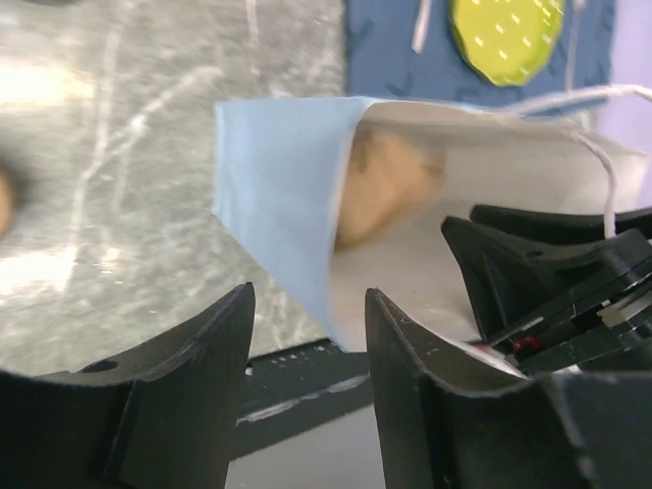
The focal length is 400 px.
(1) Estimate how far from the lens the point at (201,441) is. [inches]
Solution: around 3.4 inches
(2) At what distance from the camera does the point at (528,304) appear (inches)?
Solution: around 7.9 inches
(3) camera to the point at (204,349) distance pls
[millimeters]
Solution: around 88 millimeters
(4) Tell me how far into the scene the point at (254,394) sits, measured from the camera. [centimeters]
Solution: around 47.7 centimeters
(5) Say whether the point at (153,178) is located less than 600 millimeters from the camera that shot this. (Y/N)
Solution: Y
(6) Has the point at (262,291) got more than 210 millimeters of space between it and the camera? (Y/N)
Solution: Y
